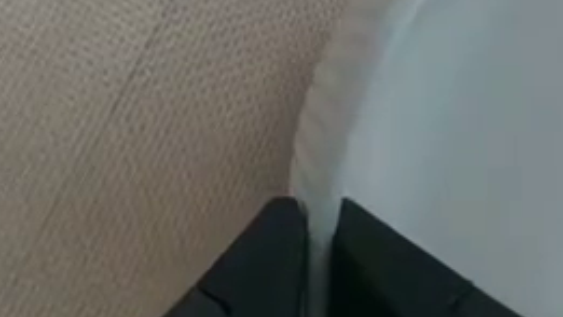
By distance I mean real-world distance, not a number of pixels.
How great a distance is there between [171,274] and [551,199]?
8.4cm

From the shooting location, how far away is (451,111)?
13.8 centimetres

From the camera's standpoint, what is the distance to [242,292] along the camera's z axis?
74 millimetres

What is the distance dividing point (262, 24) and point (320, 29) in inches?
0.66

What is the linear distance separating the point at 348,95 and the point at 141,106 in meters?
0.065

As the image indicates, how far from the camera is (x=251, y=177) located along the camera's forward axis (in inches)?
6.38

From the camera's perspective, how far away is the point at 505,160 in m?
0.148

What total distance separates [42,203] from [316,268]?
0.067 m

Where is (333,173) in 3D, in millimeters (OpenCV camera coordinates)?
(7, 2, 96)

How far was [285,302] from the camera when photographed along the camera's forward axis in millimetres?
73

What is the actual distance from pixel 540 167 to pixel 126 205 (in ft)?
0.289

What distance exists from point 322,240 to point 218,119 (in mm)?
69

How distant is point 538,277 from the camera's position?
0.511 feet

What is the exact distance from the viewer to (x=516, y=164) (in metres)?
0.149

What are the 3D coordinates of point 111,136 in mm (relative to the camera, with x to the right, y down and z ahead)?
(-36, -5, 145)

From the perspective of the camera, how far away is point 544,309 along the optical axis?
157mm

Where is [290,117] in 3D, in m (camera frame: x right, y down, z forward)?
(0.002, -0.010, 0.168)

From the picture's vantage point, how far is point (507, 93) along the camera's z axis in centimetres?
14.2
